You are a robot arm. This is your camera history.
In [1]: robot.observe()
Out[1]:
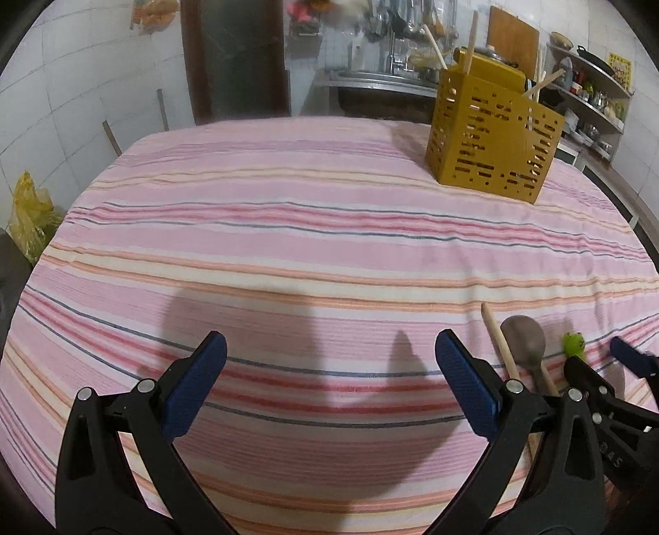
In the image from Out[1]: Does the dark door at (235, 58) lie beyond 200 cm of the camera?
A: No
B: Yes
A
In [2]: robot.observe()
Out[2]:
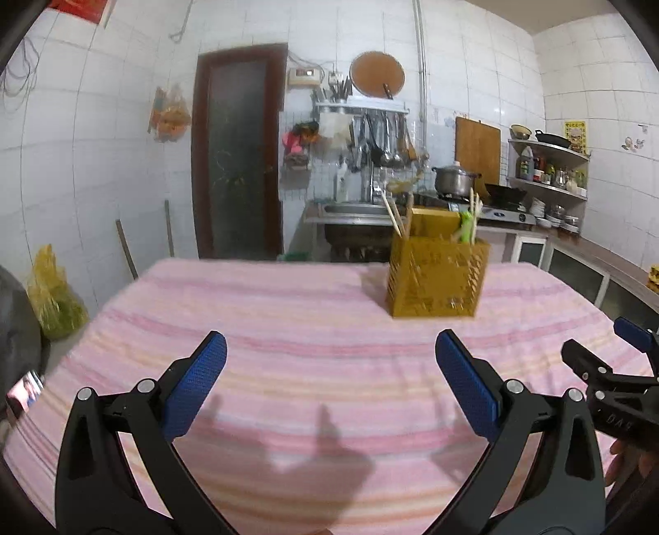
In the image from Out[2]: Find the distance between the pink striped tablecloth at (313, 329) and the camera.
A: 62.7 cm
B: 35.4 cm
B
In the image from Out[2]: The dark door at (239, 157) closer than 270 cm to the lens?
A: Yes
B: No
A
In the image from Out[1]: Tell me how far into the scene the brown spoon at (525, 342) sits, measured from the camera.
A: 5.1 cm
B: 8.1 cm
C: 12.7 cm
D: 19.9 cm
C
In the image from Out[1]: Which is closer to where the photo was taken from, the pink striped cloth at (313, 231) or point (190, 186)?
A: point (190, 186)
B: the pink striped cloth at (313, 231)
B
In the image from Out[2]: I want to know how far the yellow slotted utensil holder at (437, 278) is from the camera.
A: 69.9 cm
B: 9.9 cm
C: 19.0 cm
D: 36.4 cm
D
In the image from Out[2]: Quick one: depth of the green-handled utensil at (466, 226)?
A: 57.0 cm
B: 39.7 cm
B
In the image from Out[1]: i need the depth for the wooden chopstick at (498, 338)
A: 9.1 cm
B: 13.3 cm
B
